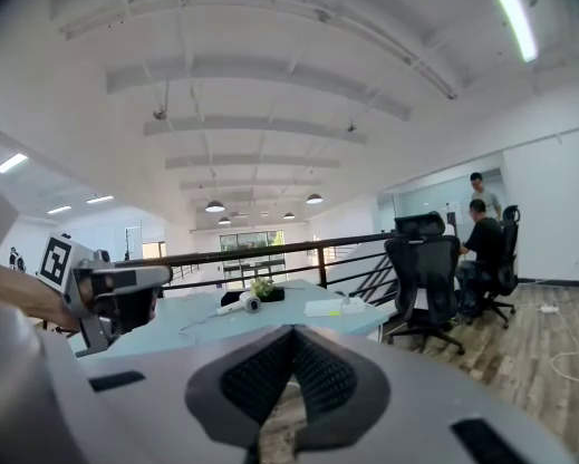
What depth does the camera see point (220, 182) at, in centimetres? 549.4
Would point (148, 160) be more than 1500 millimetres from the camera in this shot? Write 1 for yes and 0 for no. 1
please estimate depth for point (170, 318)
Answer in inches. 24.7
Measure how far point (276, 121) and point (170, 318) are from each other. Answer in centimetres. 410.6
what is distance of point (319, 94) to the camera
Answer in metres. 2.710
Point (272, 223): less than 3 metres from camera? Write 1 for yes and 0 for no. 0
